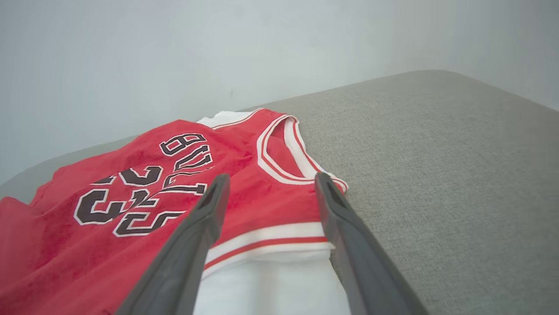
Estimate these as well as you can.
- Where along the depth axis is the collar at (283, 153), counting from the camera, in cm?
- Approximately 24.3 cm.
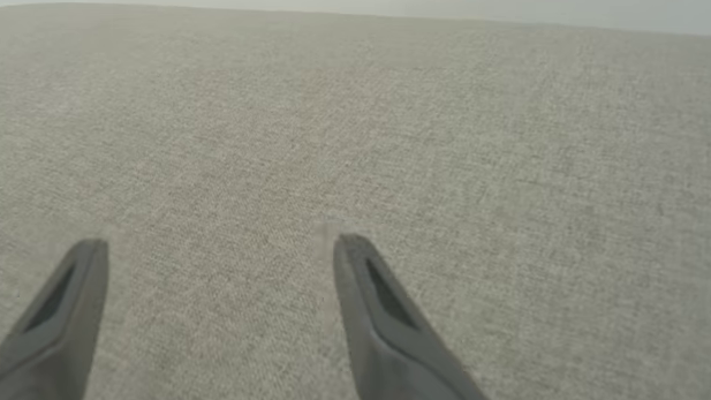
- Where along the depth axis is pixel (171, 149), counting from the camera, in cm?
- Approximately 19.7 cm.
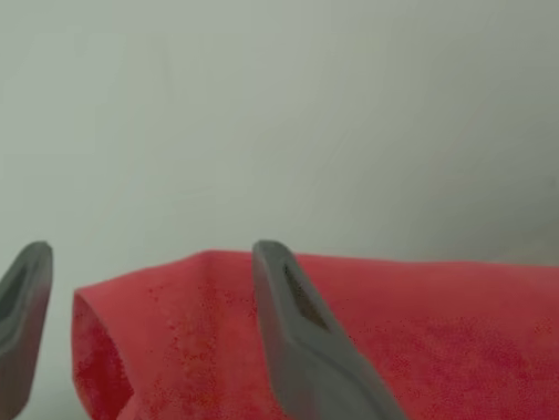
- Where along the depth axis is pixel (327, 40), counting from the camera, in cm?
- Approximately 37.6 cm.
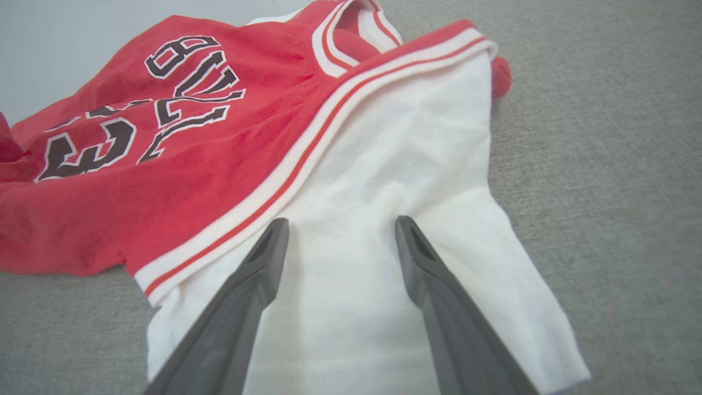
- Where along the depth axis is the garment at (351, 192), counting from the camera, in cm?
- Approximately 11.6 cm.
